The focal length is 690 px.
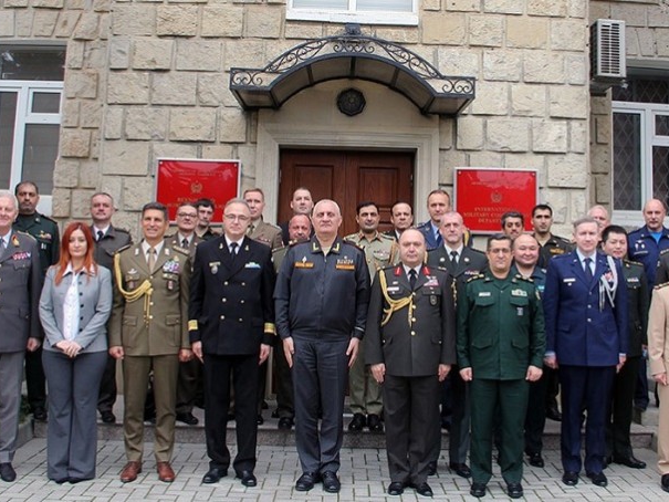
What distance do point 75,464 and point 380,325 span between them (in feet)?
8.04

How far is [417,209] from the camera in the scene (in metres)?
7.66

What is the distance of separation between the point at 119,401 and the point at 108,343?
190 cm

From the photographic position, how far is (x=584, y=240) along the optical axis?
5.25m

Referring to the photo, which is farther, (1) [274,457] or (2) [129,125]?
(2) [129,125]

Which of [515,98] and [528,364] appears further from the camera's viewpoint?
[515,98]

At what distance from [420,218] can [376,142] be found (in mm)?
987

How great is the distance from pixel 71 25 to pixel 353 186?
459cm

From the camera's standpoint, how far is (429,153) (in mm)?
7613

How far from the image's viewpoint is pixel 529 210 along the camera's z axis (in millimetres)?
7526

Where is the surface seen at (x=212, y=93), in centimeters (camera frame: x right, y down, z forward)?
(-134, -174, 758)

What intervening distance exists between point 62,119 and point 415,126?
471cm

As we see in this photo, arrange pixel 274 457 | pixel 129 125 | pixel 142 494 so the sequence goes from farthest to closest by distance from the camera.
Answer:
pixel 129 125
pixel 274 457
pixel 142 494

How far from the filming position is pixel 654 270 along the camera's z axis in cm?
655

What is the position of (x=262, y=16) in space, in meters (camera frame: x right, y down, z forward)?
(-0.80, -2.63, 7.66)

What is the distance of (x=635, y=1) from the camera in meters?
9.62

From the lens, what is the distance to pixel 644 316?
221 inches

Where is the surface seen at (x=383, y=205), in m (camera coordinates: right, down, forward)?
(0.56, -0.53, 7.91)

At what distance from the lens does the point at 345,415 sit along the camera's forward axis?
6.36 m

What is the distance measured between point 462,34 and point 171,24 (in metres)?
3.25

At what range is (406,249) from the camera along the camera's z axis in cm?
496

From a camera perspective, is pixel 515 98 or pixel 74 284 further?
pixel 515 98

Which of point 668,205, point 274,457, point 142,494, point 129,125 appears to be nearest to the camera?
point 142,494
